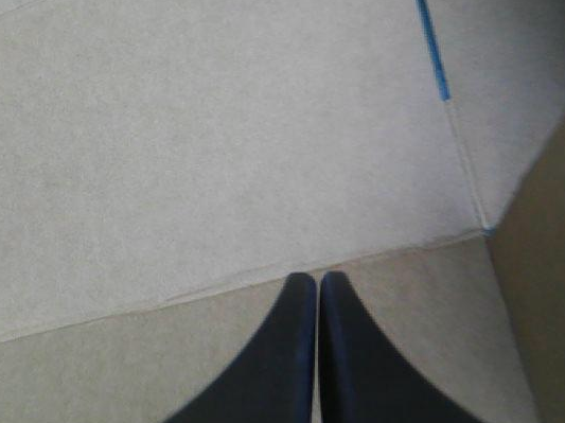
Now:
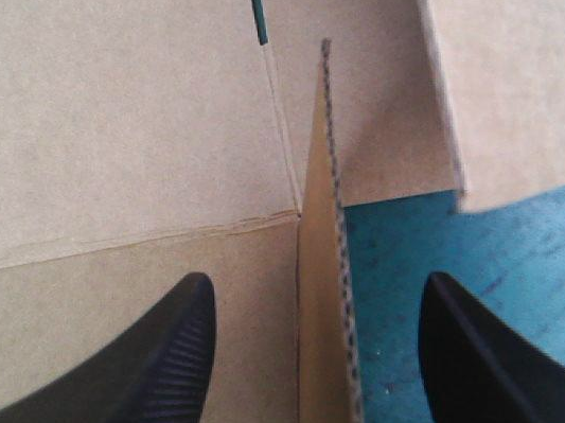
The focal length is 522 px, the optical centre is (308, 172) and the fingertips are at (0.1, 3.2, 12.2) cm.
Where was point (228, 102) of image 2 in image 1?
[416, 146]
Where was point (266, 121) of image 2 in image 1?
[450, 159]
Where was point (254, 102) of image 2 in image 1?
[439, 145]
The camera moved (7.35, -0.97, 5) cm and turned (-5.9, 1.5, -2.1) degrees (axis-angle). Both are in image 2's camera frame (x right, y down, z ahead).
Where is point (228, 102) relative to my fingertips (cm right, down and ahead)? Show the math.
Match in image 1: (416, 146)
Lens distortion: small
Corrected for the turn = (416, 146) rotated by (5.9, -1.5, 2.1) degrees = (405, 96)
Shift in x = 405 - 228 = 177 px
Pixels from centre = 405 - 308 = 97 px
Depth = (focal length · move right - pixels from centre · move ahead) / shift = (522 · 7.35 - 97 · 5) / 177 = (3836.7 - 485) / 177 = 3351.7 / 177 = 18.9 cm
Right of the camera = (x - centre x) · depth / focal length = (228 - 308) · 18.9 / 522 = -2.9 cm
Down from the camera = (y - centre y) · depth / focal length = (102 - 172) · 18.9 / 522 = -2.5 cm
From the fingertips = (right, down, depth) - fingertips = (-2.9, -2.5, 18.9) - (0.1, 3.2, 12.2) = (-3.0, -5.7, 6.7) cm
Would the fingertips close on that exact spot? no
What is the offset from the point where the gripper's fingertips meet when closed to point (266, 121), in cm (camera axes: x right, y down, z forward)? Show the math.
Match in image 1: (450, 159)
Lens distortion: small
Corrected for the turn = (450, 159) rotated by (5.9, -1.5, 2.1) degrees = (438, 110)
Shift in x = 438 - 266 = 172 px
Pixels from centre = 438 - 308 = 130 px
Depth = (focal length · move right - pixels from centre · move ahead) / shift = (522 · 7.35 - 130 · 5) / 172 = (3836.7 - 650) / 172 = 3186.7 / 172 = 18.5 cm
Right of the camera = (x - centre x) · depth / focal length = (266 - 308) · 18.5 / 522 = -1.5 cm
Down from the camera = (y - centre y) · depth / focal length = (121 - 172) · 18.5 / 522 = -1.8 cm
From the fingertips = (right, down, depth) - fingertips = (-1.5, -1.8, 18.5) - (0.1, 3.2, 12.2) = (-1.6, -5.0, 6.3) cm
Would the fingertips close on that exact spot? no
